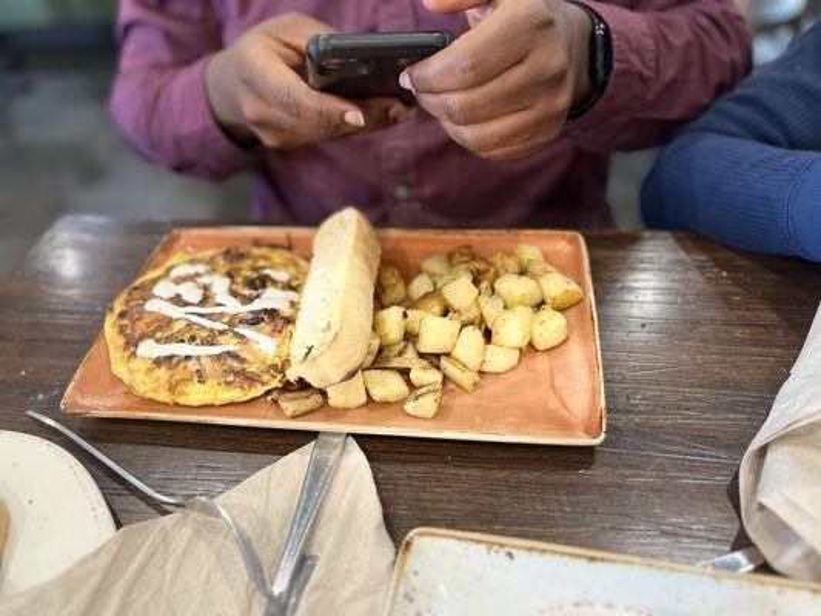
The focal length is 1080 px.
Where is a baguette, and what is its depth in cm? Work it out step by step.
Position in the image: (336, 302)
Edges: (319, 387), (355, 210)
Span in pixels = sqrt((355 - 319)^2 + (387 - 210)^2) = 181 px
True span ≈ 13.0 cm
Depth = focal length * true span / span in pixels = 1080 * 13.0 / 181 = 77.6 cm
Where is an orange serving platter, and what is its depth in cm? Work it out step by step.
Position in the image: (464, 416)
Edges: (85, 361), (598, 356)
Span in pixels = sqrt((598 - 85)^2 + (361 - 356)^2) = 513 px
True span ≈ 36.6 cm
Depth = focal length * true span / span in pixels = 1080 * 36.6 / 513 = 77.1 cm
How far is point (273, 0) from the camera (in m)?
0.97
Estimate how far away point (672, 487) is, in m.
0.71
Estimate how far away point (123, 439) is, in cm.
77.2
